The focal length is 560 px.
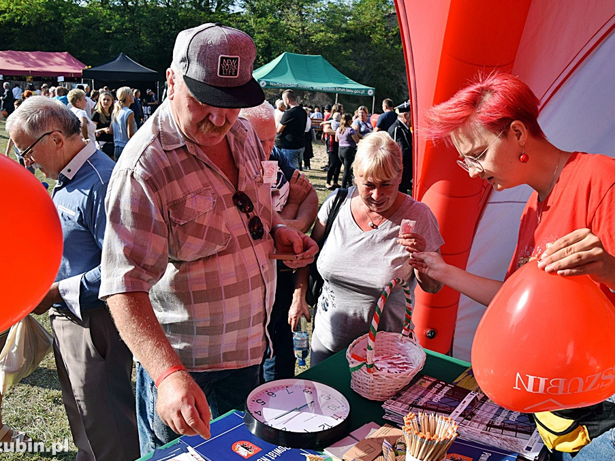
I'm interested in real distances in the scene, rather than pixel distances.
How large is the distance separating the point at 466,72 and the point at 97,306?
6.94ft

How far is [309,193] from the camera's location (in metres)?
3.14

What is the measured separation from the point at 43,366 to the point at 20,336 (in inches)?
48.2

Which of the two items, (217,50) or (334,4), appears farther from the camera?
(334,4)

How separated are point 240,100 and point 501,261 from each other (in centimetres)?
257

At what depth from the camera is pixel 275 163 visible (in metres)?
2.03

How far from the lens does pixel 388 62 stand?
32858mm

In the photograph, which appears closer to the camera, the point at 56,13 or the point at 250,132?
the point at 250,132

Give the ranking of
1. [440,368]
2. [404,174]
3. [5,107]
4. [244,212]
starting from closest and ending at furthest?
[244,212] → [440,368] → [404,174] → [5,107]

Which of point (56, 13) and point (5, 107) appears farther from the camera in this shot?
point (56, 13)

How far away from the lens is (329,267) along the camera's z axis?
2578 mm

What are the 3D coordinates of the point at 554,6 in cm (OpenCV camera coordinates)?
(125, -114, 286)

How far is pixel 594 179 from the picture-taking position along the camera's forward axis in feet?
4.83

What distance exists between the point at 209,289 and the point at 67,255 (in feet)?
3.03

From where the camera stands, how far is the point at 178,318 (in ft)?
5.80

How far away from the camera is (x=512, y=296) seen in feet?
4.34

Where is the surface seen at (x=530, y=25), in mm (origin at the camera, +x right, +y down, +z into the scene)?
(1120, -1032, 2834)

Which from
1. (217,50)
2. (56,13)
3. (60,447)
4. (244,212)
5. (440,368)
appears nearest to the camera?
(217,50)

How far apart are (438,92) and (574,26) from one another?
2.86ft

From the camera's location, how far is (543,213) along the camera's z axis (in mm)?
1677

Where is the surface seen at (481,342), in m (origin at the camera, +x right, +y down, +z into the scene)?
(0.42, 0.27, 1.37)

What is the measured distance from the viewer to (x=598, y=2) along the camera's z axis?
3.07 m

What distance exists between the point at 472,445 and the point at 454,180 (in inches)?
67.5
